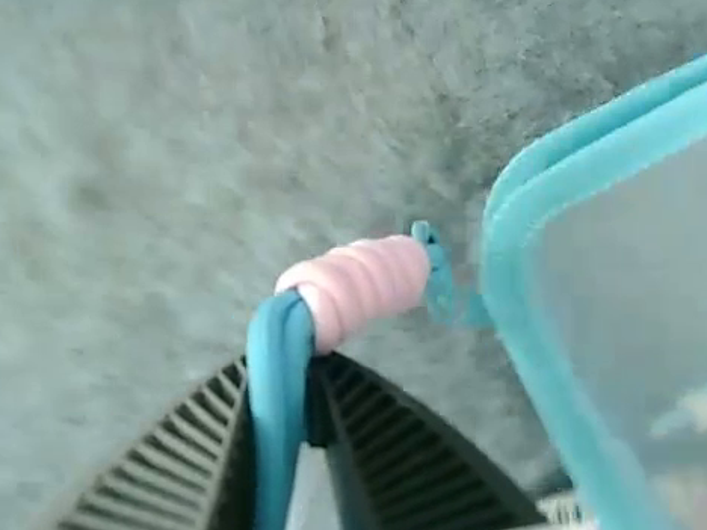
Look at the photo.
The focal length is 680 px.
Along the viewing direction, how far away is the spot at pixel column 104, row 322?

Approx. 25.2 centimeters.

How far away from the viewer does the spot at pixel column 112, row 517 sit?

Approx. 7.4 centimeters.

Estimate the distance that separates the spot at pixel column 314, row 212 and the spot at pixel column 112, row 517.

Approx. 16.5 centimeters.

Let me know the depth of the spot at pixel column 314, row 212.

Approx. 23.3 centimeters.

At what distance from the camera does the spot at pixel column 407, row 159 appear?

Approx. 22.5 centimeters.

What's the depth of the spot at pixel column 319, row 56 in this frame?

Approx. 23.6 centimeters.

